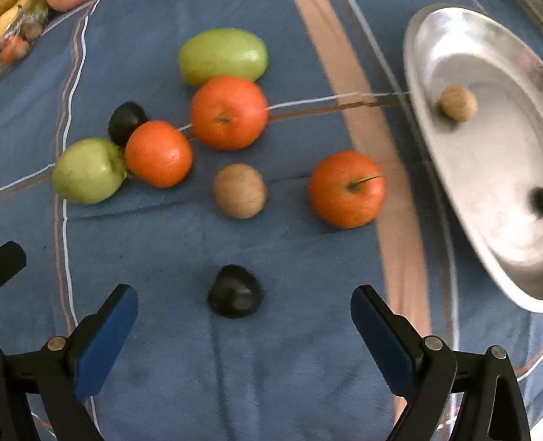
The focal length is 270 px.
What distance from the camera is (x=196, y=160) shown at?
0.145 m

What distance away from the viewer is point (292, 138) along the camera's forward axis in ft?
0.473

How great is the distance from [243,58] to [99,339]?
144mm

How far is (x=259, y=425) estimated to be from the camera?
0.120 metres

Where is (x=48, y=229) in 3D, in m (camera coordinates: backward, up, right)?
(-0.143, -0.008, -0.158)

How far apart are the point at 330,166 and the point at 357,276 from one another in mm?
58

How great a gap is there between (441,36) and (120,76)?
0.814 feet

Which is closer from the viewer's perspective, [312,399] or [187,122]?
[312,399]

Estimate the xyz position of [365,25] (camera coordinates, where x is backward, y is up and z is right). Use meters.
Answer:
(-0.152, 0.142, 0.074)

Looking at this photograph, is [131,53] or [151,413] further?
[131,53]

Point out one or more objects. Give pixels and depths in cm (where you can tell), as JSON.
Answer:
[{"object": "small dark fruit", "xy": [234, 291], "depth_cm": 11.9}, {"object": "blue checked tablecloth", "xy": [287, 370], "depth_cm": 12.6}, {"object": "kiwi", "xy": [240, 190], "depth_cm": 12.2}, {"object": "metal dish", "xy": [505, 218]}]

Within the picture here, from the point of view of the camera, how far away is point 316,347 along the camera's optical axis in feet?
0.418

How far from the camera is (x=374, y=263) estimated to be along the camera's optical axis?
133 mm

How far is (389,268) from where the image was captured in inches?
5.21

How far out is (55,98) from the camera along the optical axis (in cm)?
15.9

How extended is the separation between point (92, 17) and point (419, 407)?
36.1cm

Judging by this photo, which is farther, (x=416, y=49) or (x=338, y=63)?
(x=338, y=63)

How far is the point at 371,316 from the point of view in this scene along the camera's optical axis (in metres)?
0.088
